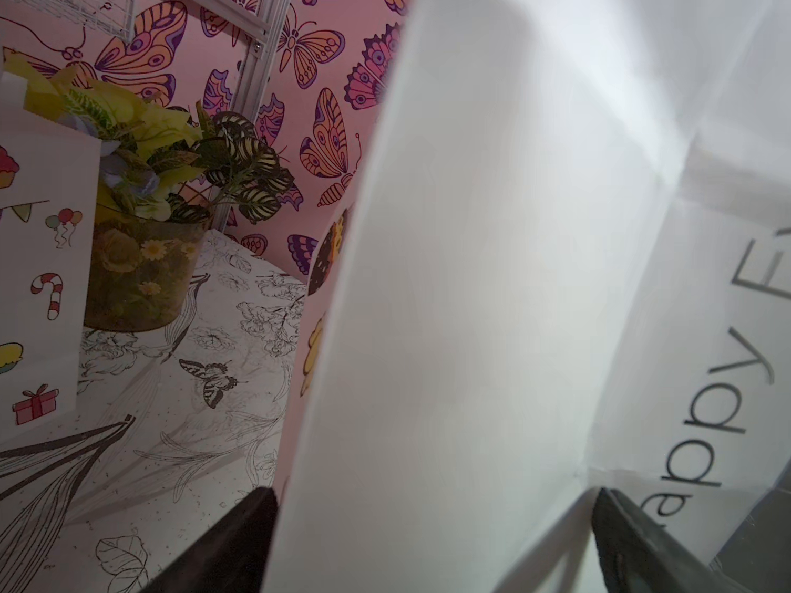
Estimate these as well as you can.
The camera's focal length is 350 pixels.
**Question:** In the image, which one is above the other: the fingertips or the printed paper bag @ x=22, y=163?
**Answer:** The printed paper bag @ x=22, y=163

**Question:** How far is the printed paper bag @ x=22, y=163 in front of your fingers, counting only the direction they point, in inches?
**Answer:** 7.4 inches

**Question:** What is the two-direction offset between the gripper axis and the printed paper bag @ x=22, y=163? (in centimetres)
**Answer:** Left: 27.7 centimetres, up: 6.3 centimetres

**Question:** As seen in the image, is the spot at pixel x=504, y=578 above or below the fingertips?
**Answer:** Below

